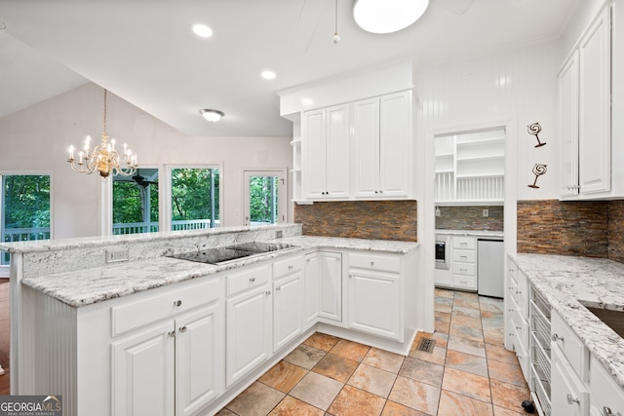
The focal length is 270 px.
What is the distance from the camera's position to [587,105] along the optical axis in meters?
1.69

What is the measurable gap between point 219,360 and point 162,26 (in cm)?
274

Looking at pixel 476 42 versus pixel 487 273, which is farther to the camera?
pixel 487 273

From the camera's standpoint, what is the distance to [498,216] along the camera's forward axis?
424cm

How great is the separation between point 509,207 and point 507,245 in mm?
358

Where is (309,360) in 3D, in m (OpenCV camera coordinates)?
(-0.02, 1.28, 2.30)

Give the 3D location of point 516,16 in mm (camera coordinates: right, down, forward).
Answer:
(1537, -1446, 2061)

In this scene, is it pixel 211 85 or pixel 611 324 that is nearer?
pixel 611 324

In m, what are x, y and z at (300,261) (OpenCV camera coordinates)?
(-0.10, 0.49, 2.50)

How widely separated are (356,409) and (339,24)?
110 inches

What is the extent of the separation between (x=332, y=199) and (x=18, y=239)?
6806 millimetres

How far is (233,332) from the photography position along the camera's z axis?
179 centimetres

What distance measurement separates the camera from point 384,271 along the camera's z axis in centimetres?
244

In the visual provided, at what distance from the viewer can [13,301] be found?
54.6 inches

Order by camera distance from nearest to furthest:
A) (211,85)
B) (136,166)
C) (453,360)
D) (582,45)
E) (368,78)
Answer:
1. (582,45)
2. (453,360)
3. (368,78)
4. (211,85)
5. (136,166)

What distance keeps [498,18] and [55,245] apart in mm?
3334

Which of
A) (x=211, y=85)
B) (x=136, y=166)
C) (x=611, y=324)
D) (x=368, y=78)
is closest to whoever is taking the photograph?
(x=611, y=324)

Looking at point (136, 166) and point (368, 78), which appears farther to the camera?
point (136, 166)

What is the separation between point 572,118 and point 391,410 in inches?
91.9

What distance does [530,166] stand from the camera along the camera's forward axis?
2.40 m

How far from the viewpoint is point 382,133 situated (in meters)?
2.75

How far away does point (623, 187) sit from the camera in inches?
53.2

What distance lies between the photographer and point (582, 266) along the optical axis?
185 centimetres
